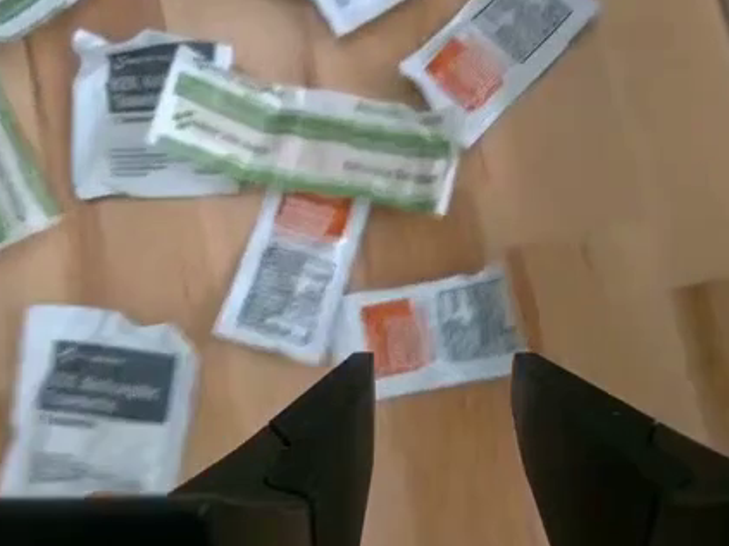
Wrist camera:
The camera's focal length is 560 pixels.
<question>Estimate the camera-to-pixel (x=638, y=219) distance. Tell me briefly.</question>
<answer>Pixel (x=638, y=219) is at a depth of 16.7 cm.</answer>
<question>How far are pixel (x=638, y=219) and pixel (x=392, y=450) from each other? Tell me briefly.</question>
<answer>Measured in 3D, the distance from pixel (x=638, y=219) to pixel (x=392, y=450) is 10.3 cm.</answer>
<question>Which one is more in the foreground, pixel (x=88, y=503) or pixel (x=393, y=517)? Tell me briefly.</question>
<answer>Weighing pixel (x=88, y=503) against pixel (x=393, y=517) for camera distance, the nearer is pixel (x=88, y=503).</answer>
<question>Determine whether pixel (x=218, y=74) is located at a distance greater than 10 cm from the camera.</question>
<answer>yes</answer>
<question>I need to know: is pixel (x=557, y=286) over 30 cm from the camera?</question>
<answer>no</answer>
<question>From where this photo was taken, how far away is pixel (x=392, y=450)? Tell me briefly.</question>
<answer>Pixel (x=392, y=450) appears at a camera distance of 16.1 cm.</answer>
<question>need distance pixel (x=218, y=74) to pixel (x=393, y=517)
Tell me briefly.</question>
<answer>The estimated distance from pixel (x=393, y=517) to pixel (x=218, y=74) is 13.9 cm.</answer>
